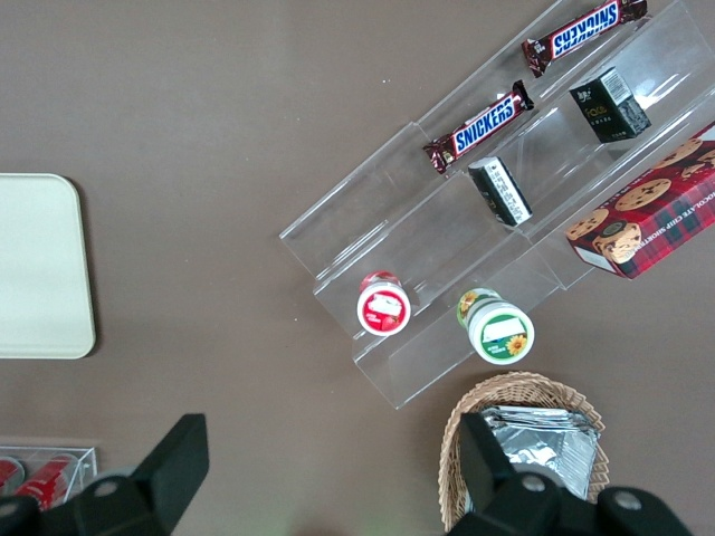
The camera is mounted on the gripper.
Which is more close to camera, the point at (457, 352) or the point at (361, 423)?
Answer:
The point at (457, 352)
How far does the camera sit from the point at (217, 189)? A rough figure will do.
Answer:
57 cm
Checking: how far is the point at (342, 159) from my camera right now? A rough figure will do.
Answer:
57 cm
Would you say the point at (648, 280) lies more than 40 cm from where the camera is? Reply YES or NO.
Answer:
YES
